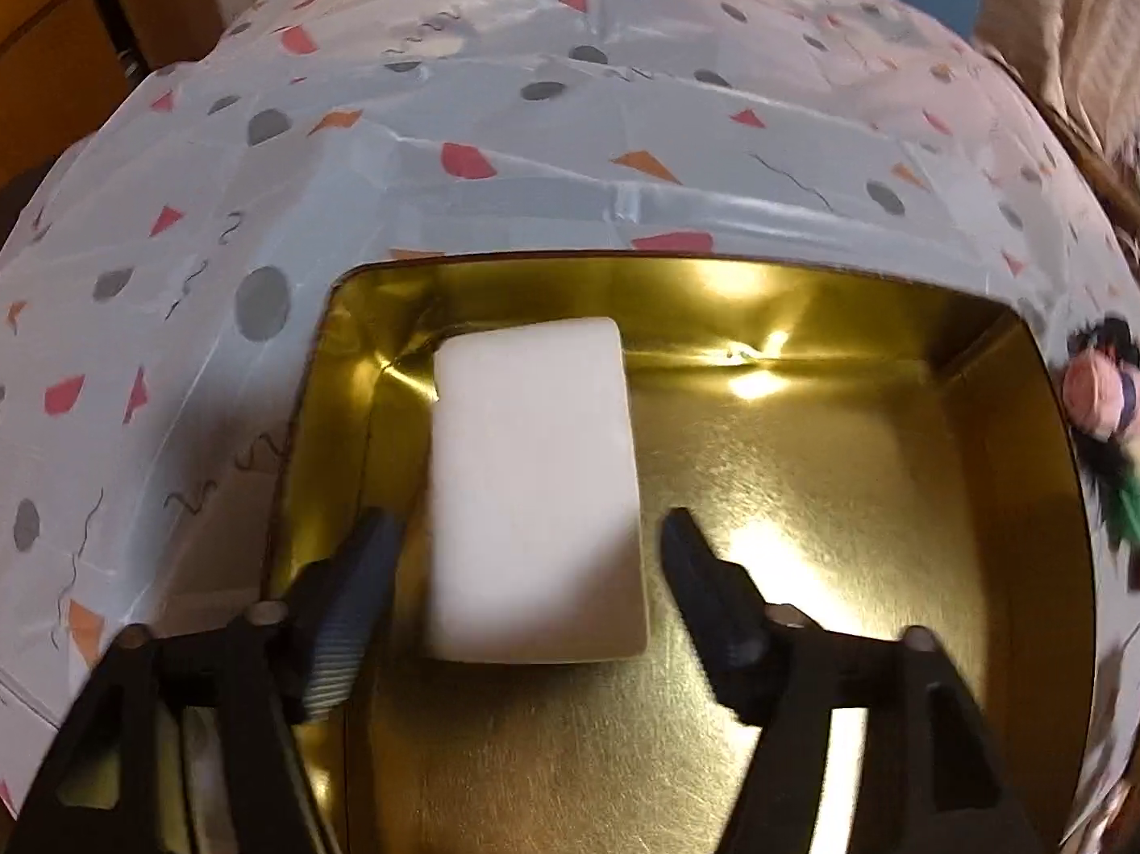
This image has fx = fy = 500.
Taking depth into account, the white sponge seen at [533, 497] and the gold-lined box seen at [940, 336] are 187mm apart.
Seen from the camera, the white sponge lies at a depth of 125mm.
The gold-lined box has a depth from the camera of 158mm.
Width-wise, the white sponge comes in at 56mm.
